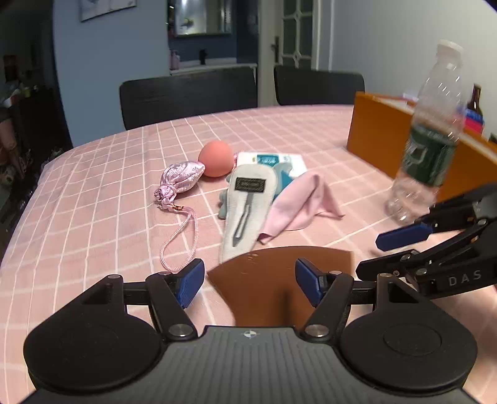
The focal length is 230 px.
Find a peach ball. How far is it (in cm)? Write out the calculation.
Pixel: (215, 158)
Opposite edges: (210, 141), (223, 176)
Size in the image = sqrt((223 - 210)^2 + (176 - 141)^2) = 37 px
Physical size ≈ 5.2 cm
Depth = focal length * physical size / size in the image = 230 * 5.2 / 37 = 32.3 cm
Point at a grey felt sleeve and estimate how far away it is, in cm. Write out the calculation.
Pixel: (248, 205)
Opposite edges: (225, 210), (266, 219)
Size in the image = sqrt((266 - 225)^2 + (219 - 210)^2) = 42 px
Physical size ≈ 4.5 cm
Depth = focal length * physical size / size in the image = 230 * 4.5 / 42 = 24.6 cm
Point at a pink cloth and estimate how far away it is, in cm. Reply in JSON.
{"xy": [300, 205], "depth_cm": 24.2}
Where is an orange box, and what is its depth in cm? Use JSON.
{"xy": [370, 130], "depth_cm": 35.0}
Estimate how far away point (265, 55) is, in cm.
175.1
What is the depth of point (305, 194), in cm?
24.2
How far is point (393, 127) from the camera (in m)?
0.30
